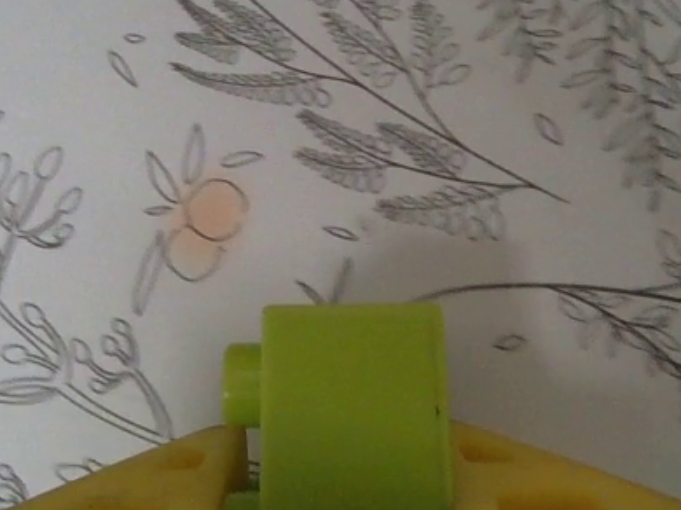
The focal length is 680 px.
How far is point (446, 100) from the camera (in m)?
0.11
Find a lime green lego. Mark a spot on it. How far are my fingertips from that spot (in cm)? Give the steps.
Where the fingertips would meet: pixel (333, 460), depth ≈ 9.3 cm
Lime green lego: pixel (341, 385), depth ≈ 7.3 cm
Forward = object depth − fingertip depth = 7.3 − 9.3 = -2.0 cm
Right of the fingertips ≈ 0.1 cm
Down from the fingertips ≈ -1.6 cm
Distance = √(forward² + right² + down²) = √((-2.0)² + 0.1² + (-1.6)²) = 2.6 cm
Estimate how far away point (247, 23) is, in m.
0.12
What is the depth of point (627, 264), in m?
0.10
